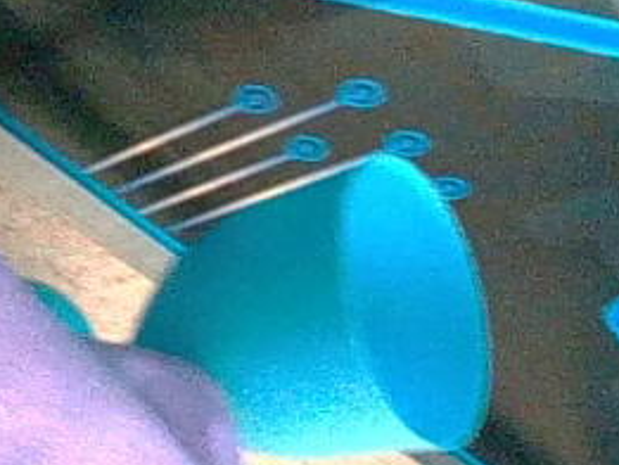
Question: So is the spot at pixel (534, 224) further from the camera than 0.3m, would you say? Answer in JSON.
Answer: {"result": true}

Question: Measure how much further back the spot at pixel (565, 266) is relative to the spot at pixel (442, 257). I need it in metres. Answer in JSON.
Answer: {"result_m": 0.164}

Question: Of the spot at pixel (238, 153) and the spot at pixel (48, 34), which is a longer way from the camera? Answer in JSON.
Answer: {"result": "spot at pixel (238, 153)"}

